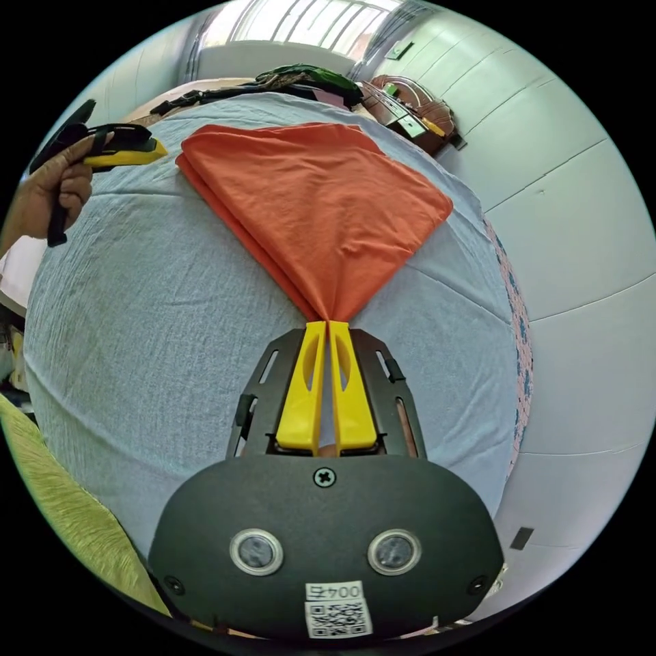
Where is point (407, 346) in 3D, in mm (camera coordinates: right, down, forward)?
(84, 14, 190)

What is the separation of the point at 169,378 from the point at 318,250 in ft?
0.515

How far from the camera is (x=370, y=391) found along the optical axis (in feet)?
0.247

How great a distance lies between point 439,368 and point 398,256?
139 millimetres

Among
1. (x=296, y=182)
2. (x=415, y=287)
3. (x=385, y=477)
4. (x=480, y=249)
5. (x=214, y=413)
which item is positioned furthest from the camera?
(x=480, y=249)

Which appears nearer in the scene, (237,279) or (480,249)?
(237,279)

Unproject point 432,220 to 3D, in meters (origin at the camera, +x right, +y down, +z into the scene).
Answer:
(0.162, -0.173, 0.238)

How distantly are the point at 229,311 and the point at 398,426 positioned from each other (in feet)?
0.431

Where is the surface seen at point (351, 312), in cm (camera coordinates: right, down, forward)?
(2.1, -1.8, 16.3)

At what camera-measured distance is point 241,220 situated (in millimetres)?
139

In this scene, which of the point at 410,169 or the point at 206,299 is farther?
the point at 410,169

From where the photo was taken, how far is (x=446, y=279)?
0.803 ft

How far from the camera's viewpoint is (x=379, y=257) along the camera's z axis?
18.4 cm

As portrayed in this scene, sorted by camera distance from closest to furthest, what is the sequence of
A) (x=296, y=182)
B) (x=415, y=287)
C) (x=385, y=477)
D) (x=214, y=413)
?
(x=385, y=477) → (x=214, y=413) → (x=296, y=182) → (x=415, y=287)

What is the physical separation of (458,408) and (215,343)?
28.0 cm

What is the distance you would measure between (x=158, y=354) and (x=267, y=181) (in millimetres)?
188

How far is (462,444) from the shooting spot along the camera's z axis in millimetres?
194

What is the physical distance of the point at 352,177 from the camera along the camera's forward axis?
0.661ft

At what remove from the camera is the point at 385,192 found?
0.219m

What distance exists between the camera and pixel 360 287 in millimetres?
170

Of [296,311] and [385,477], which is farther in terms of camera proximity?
[296,311]

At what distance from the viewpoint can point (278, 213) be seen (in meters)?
0.152

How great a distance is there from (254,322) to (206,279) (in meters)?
0.054
